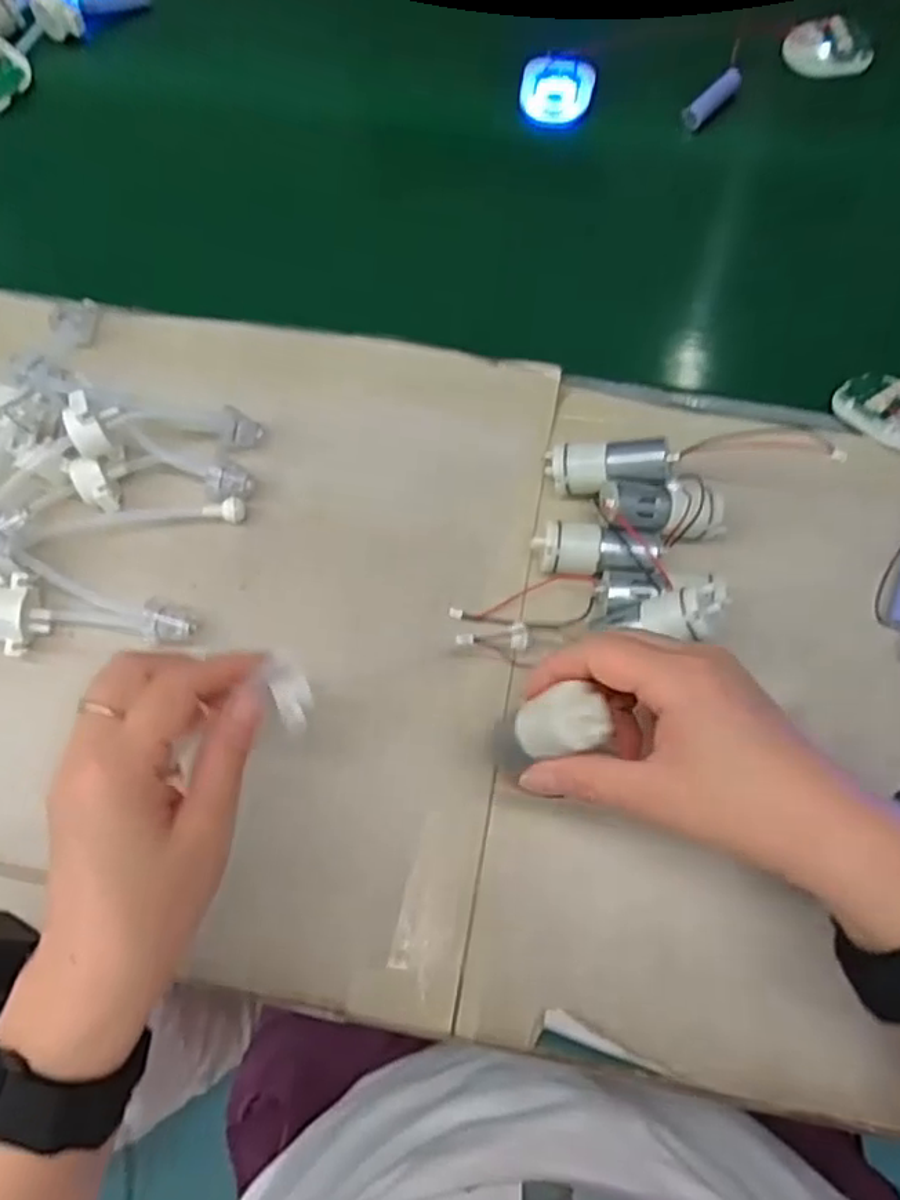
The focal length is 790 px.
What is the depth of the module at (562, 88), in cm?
54.6
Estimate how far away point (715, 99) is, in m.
0.532
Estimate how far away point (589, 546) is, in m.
0.388
